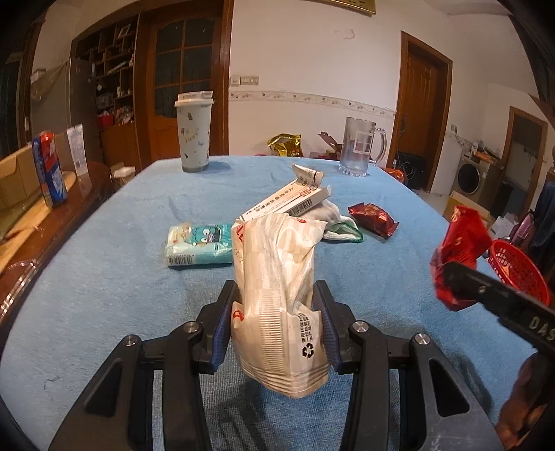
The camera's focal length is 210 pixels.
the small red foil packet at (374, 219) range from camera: 28.3 cm
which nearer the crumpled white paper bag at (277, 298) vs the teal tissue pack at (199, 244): the crumpled white paper bag
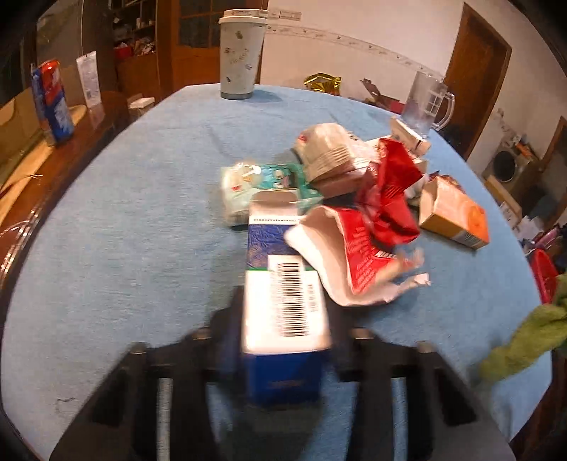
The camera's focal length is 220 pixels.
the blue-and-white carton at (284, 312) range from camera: 8.9 cm
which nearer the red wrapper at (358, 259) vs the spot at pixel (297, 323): the spot at pixel (297, 323)
